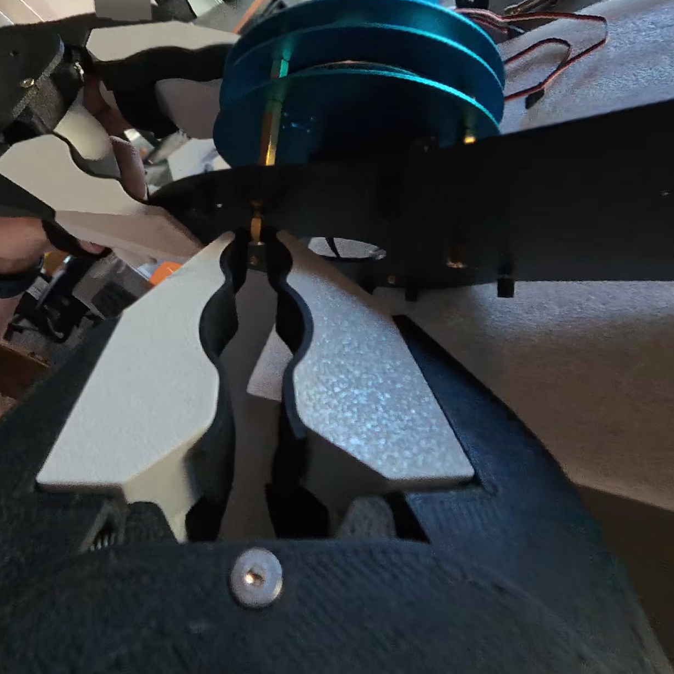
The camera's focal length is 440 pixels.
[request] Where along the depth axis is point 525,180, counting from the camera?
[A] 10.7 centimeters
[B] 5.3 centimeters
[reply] A
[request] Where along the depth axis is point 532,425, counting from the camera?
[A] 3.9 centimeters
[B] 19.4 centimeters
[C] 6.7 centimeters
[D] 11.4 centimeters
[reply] B
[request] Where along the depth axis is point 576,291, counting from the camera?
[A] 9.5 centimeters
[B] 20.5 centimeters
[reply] B
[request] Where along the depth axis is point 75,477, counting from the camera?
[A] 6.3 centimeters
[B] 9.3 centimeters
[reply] A
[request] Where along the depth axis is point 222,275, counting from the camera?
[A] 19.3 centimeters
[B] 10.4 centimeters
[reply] B
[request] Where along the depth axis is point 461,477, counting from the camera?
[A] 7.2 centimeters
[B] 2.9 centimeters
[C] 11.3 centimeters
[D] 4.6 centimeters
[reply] A
